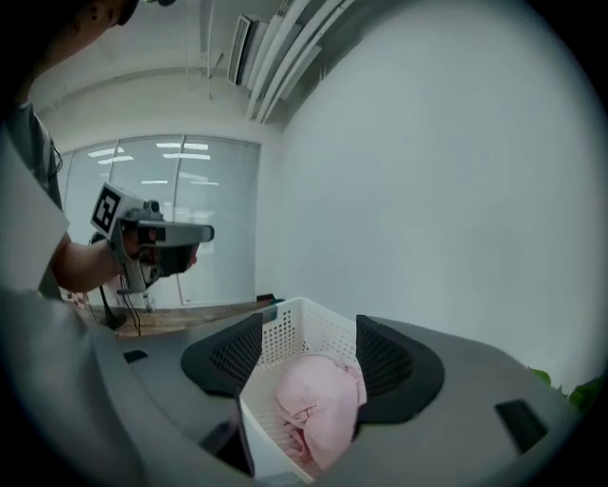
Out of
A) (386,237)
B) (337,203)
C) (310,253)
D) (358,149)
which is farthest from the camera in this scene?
(310,253)

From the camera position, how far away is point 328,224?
0.911m

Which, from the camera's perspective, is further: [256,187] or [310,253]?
[256,187]

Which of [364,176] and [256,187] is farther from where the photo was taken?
[256,187]

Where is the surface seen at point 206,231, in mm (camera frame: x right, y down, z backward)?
(-143, -17, -183)

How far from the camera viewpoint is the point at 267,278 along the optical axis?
203.5cm

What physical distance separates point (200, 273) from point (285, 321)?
186.8 cm

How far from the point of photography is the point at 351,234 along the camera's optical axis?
0.738 meters

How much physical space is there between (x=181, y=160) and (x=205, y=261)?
1.358 m

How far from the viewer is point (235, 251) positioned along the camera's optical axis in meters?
1.829

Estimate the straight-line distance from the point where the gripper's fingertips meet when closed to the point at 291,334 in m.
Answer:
0.333

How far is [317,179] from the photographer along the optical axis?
1.008m

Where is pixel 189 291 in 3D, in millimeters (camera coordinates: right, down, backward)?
(-1577, 651, -1582)

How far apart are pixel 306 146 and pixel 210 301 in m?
2.242

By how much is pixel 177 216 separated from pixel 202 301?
118.6 centimetres

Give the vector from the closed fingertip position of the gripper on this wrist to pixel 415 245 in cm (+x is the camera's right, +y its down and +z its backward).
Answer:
(40.7, -4.5, -34.0)

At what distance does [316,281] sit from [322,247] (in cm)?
25.5

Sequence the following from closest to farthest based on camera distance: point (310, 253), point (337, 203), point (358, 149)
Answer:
1. point (358, 149)
2. point (337, 203)
3. point (310, 253)

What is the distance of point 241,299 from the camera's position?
1945mm

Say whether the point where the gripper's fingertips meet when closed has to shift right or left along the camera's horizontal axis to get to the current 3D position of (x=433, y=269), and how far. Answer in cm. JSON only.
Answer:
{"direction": "right", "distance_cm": 44.0}

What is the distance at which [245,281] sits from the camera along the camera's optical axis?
6.387 feet

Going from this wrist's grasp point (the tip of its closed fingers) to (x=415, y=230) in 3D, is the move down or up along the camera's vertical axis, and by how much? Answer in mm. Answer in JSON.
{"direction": "up", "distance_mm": 100}

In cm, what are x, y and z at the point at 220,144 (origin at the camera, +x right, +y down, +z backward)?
(-112.8, -132.6, -151.8)

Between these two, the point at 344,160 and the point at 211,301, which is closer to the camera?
the point at 344,160

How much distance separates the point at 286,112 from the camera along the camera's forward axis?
173.3 centimetres

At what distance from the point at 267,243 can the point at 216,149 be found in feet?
4.791

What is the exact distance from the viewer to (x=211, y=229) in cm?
19.4
